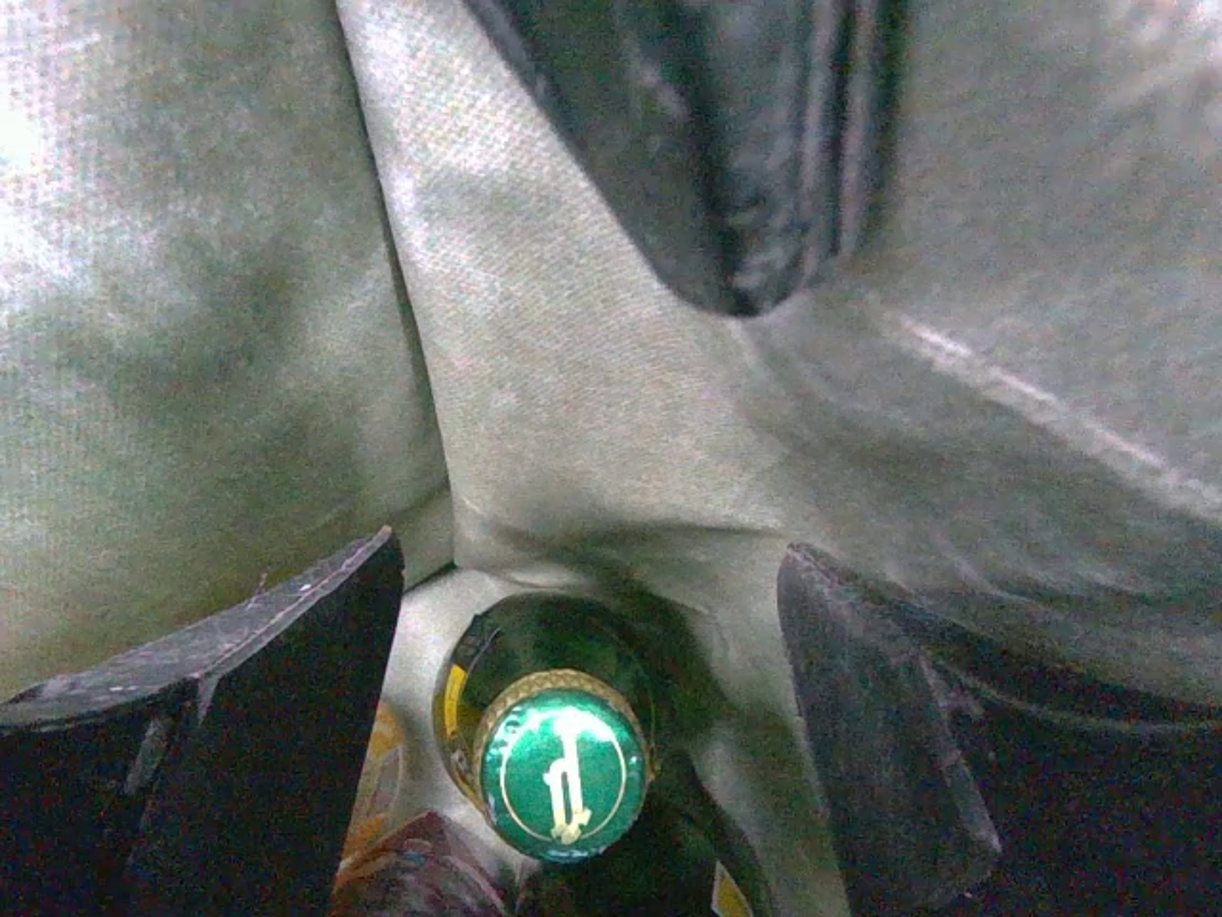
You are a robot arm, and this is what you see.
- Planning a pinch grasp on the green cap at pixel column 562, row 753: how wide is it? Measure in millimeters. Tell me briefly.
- The green cap at pixel column 562, row 753: about 24 millimetres.
